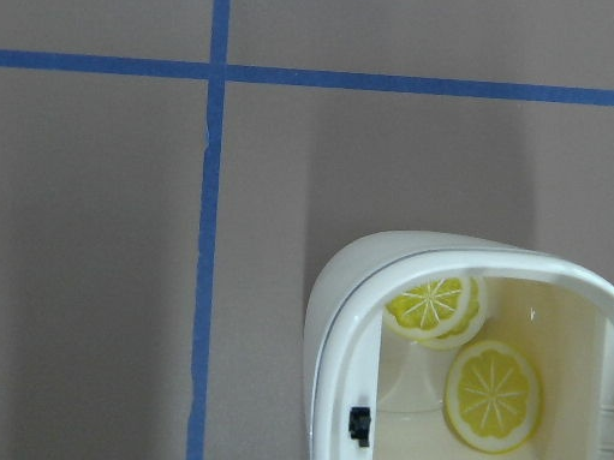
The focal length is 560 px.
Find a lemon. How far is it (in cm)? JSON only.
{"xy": [492, 384], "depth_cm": 32.0}
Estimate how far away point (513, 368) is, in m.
0.32
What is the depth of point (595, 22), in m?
0.35
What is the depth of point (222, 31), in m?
0.33
